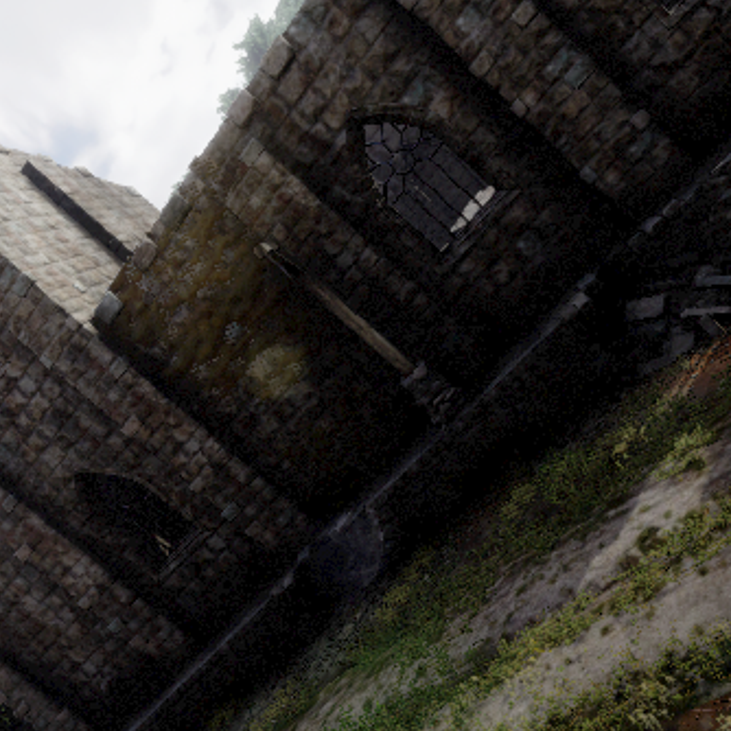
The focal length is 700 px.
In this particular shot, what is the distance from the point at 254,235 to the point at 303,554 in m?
6.89

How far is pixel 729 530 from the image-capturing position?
7.25 metres

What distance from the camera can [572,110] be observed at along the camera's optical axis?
42.7ft

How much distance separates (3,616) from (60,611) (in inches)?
68.7

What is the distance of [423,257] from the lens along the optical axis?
14.2 meters

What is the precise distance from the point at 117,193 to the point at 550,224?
15652mm

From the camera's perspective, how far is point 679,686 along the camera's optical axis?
6.13 metres

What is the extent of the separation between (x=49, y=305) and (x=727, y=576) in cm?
1345

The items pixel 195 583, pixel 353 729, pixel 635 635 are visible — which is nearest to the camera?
pixel 635 635

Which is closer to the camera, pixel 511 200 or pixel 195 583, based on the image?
pixel 511 200

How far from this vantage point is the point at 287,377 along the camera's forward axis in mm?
15011

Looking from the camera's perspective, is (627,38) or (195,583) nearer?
(627,38)

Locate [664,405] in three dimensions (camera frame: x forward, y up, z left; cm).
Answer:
(1051, -66, -425)

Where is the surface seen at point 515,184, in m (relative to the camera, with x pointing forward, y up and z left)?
(13.68, 3.21, -2.67)

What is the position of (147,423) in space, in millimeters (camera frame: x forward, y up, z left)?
(15219, -1342, 4908)

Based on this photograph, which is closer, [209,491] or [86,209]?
[209,491]

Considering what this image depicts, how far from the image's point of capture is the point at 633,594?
749cm

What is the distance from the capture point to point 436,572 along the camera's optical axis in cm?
1191

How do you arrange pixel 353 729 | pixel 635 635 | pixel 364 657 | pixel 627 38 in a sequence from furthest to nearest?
pixel 627 38
pixel 364 657
pixel 353 729
pixel 635 635

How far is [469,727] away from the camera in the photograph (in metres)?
7.77

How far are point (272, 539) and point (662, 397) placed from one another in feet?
29.0

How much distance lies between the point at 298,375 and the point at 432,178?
15243mm

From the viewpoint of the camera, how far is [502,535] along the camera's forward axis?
35.8 feet
